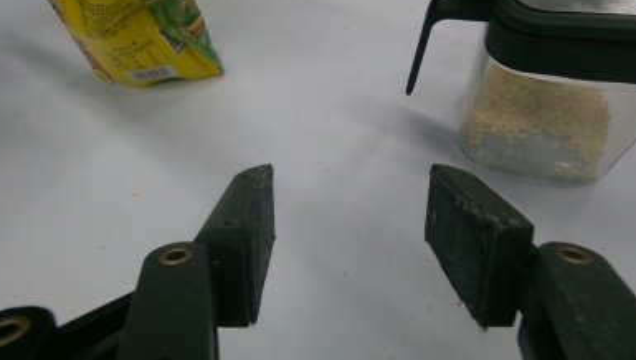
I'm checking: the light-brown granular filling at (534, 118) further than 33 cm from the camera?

No.

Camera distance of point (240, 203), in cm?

8.3 cm.

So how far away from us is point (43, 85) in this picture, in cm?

28.6 cm.

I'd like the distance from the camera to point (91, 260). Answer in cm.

19.0 cm.

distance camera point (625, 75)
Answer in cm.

12.2 cm.

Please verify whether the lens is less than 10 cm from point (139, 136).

No.

